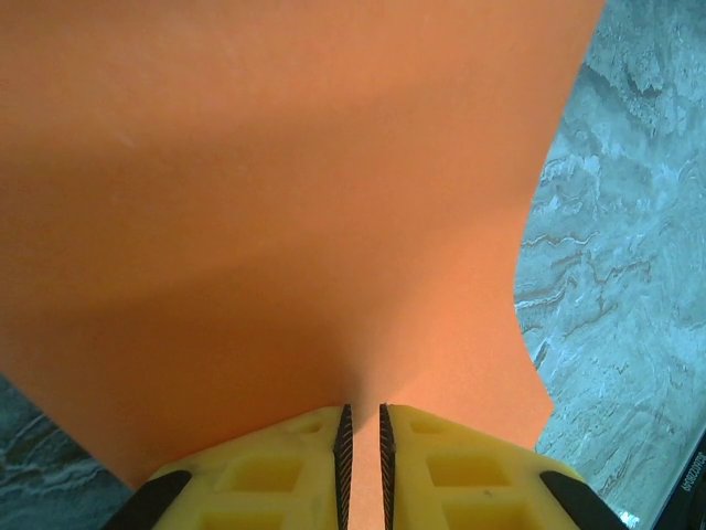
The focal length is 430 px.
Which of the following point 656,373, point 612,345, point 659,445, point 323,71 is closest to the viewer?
point 323,71

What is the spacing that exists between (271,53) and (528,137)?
0.272 feet

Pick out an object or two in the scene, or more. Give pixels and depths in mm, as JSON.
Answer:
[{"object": "paper", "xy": [277, 199], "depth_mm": 72}]

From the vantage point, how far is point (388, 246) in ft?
0.301

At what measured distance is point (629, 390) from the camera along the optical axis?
21.7 centimetres

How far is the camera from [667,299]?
233 millimetres

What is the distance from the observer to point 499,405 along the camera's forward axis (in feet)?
0.448

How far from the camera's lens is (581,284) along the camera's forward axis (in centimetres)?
16.1

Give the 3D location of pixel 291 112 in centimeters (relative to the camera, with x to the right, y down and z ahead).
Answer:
(-1.1, -2.5, 7.2)

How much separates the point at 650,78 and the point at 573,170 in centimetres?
6.8

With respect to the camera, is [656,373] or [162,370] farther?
[656,373]

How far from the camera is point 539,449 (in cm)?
16.2

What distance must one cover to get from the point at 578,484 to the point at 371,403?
0.047 meters

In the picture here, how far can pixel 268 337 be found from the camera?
0.077m

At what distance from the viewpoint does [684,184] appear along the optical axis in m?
0.220

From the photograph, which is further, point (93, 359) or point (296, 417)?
point (296, 417)

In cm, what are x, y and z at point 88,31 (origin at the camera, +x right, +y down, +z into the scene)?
(-3.3, -2.9, 5.3)

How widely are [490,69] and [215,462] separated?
0.343 feet
